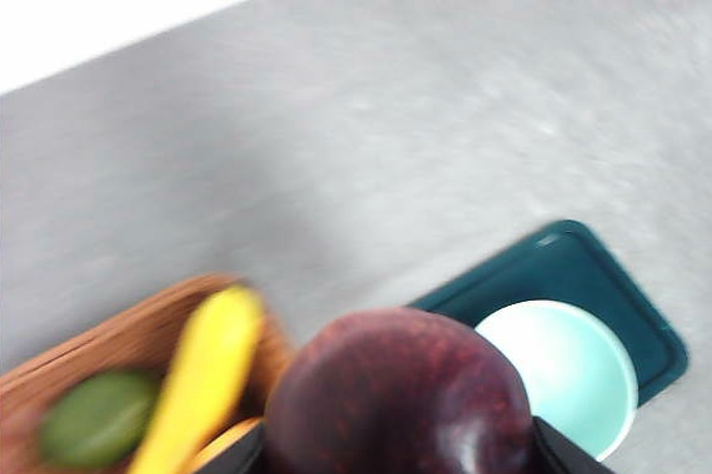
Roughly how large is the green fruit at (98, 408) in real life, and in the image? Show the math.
Physical size ≈ 6.1 cm
Edges: (98, 373), (98, 468)
Apparent size = 468 - 373 = 95 px
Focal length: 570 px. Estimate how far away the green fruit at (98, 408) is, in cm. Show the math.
Distance = focal length × physical size / apparent size = 570 × 6.1 / 95 = 36.6 cm
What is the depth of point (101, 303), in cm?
45.0
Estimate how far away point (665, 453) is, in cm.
44.2
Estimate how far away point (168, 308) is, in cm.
38.8
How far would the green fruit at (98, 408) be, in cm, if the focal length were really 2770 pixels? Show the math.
Distance = focal length × physical size / apparent size = 2770 × 6.1 / 95 = 177.9 cm
